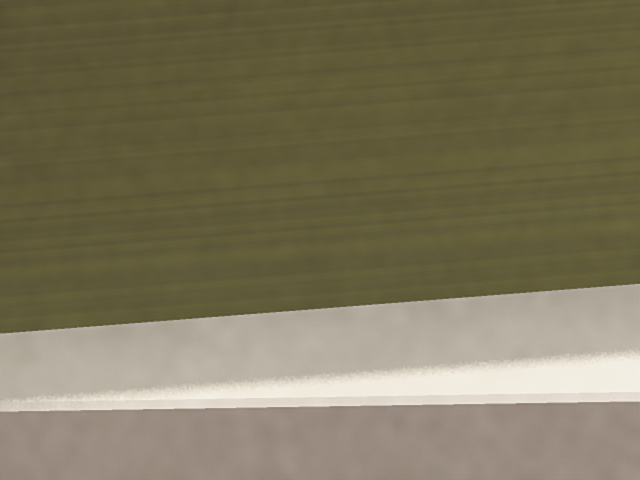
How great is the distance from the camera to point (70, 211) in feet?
2.199

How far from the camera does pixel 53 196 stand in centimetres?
66.8

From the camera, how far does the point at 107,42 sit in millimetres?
651

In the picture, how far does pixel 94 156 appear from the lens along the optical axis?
66.4 centimetres

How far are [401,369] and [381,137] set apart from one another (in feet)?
0.240

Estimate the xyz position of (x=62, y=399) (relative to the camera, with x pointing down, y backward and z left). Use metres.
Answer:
(0.046, -0.638, 0.075)

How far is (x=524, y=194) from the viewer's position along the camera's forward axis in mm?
677

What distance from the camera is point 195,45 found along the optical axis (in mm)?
653

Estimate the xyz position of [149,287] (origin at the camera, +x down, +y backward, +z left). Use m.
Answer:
(0.015, -0.681, 0.053)

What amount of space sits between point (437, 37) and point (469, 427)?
4.64 inches

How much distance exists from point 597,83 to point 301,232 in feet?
0.331

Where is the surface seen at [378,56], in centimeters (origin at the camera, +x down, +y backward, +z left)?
(-5.5, -65.8, -1.7)

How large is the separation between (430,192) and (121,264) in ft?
0.320

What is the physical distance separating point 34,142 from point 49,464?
0.318 ft

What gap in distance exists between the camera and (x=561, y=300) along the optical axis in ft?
2.240

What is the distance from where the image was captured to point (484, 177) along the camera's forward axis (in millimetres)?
675

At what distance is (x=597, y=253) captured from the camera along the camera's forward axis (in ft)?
2.252

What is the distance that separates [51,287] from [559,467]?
0.548 feet
